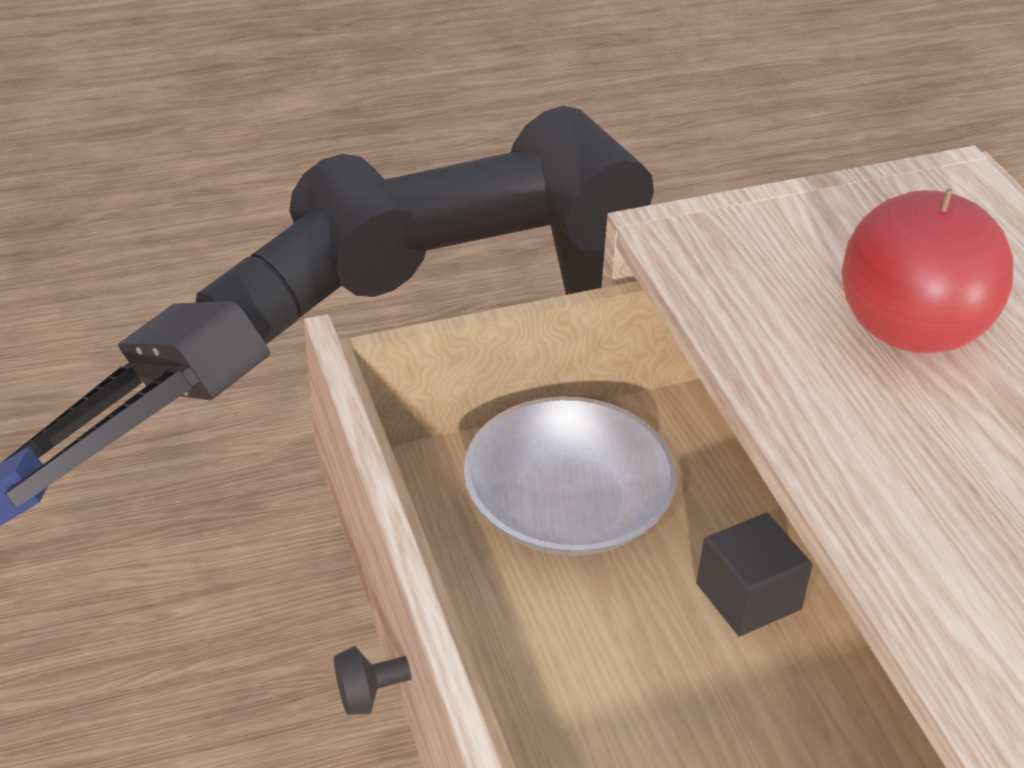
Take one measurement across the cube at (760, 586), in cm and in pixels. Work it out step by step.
Real size ~ 4.7 cm
Edge pixels: (733, 526), (775, 620)
Size in pixels = sqrt((775 - 733)**2 + (620 - 526)**2) = 103 px
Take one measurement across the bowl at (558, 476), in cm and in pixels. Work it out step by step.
Real size ~ 10.1 cm
Edge pixels: (465, 476), (676, 476)
Size in pixels = 676 - 465 = 211 px
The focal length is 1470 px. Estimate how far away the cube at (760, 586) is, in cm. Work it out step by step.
Distance from the camera = focal length * real size / size in pixels = 1470 * 4.7 / 103 = 67.1 cm
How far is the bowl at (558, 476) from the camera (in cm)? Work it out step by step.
Distance from the camera = focal length * real size / size in pixels = 1470 * 10.1 / 211 = 70.4 cm
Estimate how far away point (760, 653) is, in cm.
65.8
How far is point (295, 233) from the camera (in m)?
0.91
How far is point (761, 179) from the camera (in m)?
1.68
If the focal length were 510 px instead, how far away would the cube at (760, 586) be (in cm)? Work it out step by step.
Distance from the camera = focal length * real size / size in pixels = 510 * 4.7 / 103 = 23.3 cm
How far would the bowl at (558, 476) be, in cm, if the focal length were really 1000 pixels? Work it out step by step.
Distance from the camera = focal length * real size / size in pixels = 1000 * 10.1 / 211 = 47.9 cm
